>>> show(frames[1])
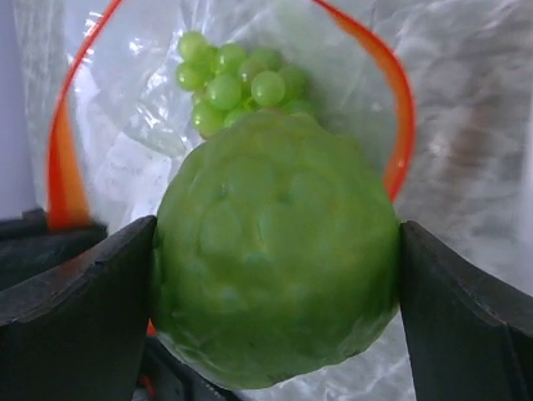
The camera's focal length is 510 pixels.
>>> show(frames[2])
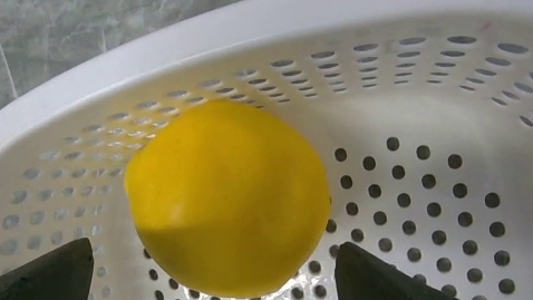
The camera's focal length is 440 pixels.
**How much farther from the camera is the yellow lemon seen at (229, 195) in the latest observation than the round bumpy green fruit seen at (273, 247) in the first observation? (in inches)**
1.0

